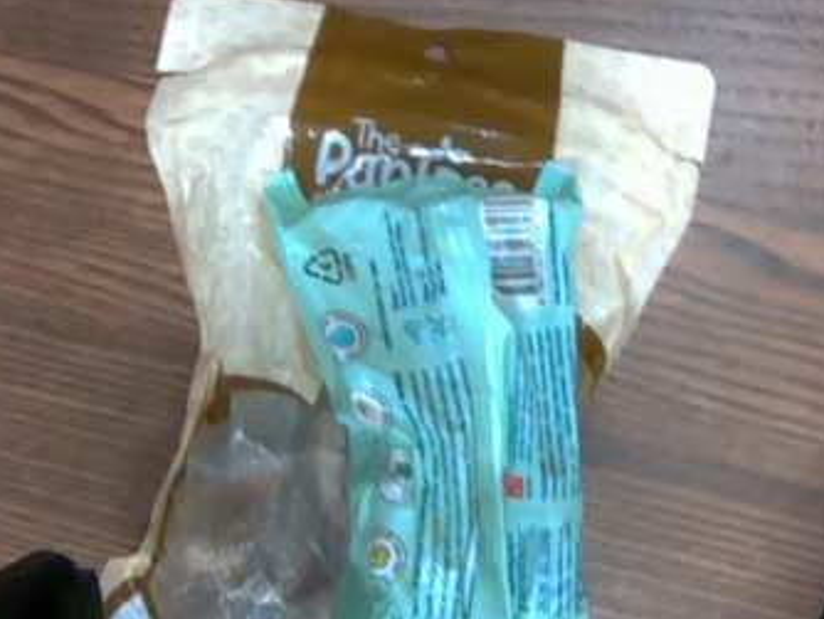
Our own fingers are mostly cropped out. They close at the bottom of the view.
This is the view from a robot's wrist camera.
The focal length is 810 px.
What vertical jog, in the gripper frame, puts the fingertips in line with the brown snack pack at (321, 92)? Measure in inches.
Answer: Up: 1.3 in.
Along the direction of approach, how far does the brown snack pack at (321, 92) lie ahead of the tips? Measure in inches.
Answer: 5.7 in.
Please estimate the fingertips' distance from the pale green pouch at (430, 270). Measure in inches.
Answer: 4.0 in.
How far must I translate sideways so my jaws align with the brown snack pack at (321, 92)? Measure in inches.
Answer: Left: 1.3 in.
